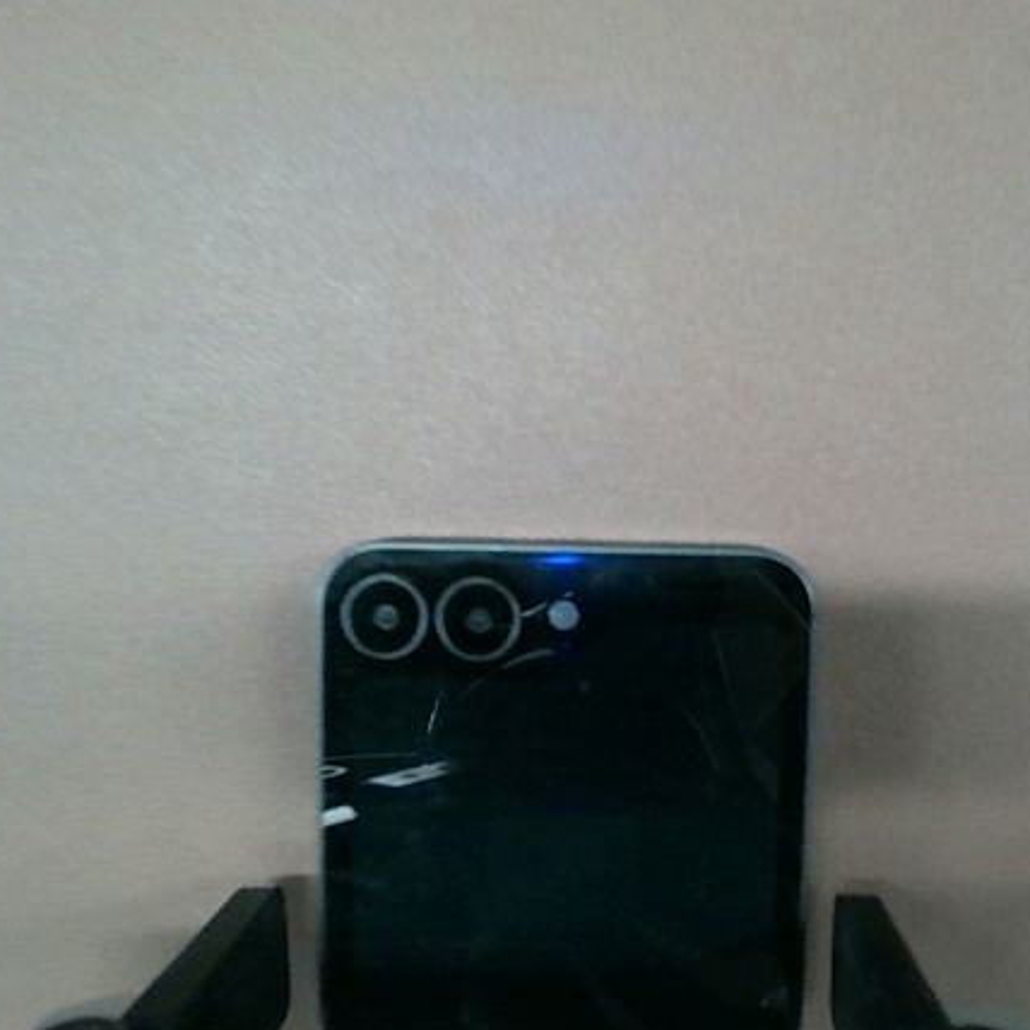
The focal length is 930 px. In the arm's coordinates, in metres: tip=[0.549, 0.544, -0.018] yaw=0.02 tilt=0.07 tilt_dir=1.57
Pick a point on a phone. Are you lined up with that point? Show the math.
Phone: pixel (566, 725)
Going straight down, the gripper lands at: (568, 917)
Offset right in the picture: about 0.002 m
Offset up in the picture: about 0.039 m
Picture right, in the arm's axes = (cos(yaw), sin(yaw)) = (cos(0.02), sin(0.02)) = (1.000, 0.020)
Picture up, in the arm's axes = (-sin(yaw), cos(yaw)) = (-0.020, 1.000)
Move = offset right * picture right + offset up * picture up = 0.002 * (1.000, 0.020) + 0.039 * (-0.020, 1.000) = (0.001, 0.039) m
Goal = tip + move = (0.549, 0.544) + (0.001, 0.039) = (0.550, 0.583) m
Length of the move = sqrt(0.001^2 + 0.039^2) = 0.039 m
Lined up (within 0.02 m)? 0.039 >= 0.02, so no
